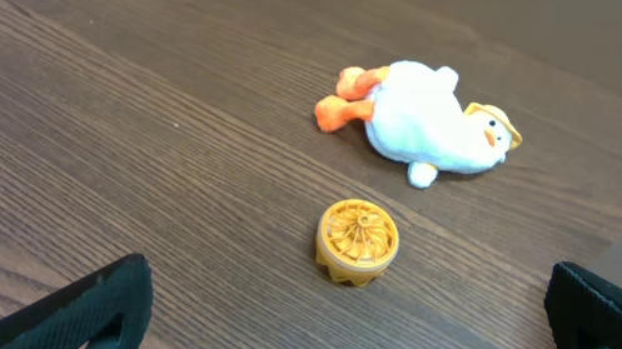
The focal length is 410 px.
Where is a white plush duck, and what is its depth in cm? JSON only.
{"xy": [434, 136], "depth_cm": 31.0}
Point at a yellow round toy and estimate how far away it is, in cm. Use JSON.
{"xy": [357, 230], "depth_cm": 25.1}
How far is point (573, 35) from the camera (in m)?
0.541
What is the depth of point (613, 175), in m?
0.410
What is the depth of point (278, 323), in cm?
22.5
